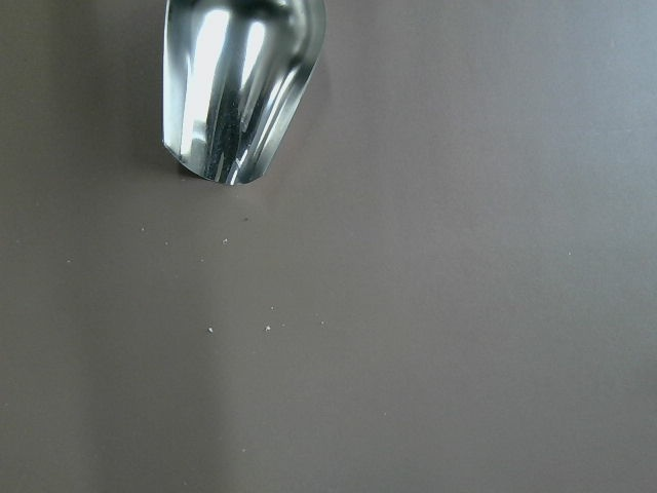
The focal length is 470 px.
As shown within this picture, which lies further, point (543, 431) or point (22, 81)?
point (543, 431)

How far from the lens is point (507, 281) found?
0.339 meters

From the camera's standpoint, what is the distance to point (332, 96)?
330mm

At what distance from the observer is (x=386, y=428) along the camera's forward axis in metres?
0.336

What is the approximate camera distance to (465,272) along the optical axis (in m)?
0.337

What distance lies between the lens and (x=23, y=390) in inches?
12.65

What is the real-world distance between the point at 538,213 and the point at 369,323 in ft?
0.473

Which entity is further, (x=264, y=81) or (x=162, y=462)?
(x=162, y=462)

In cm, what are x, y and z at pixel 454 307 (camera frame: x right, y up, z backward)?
(8.8, -4.4, -33.7)

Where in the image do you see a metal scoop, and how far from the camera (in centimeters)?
(240, 82), 30.4 centimeters

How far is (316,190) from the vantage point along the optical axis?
1.084 feet

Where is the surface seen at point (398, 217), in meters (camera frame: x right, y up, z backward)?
(0.049, 0.020, -0.334)

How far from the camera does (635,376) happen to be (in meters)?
0.346

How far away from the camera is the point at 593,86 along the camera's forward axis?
1.115ft

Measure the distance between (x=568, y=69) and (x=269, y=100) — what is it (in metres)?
0.214

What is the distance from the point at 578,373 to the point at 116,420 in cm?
32.8

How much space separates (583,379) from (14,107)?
0.440 meters
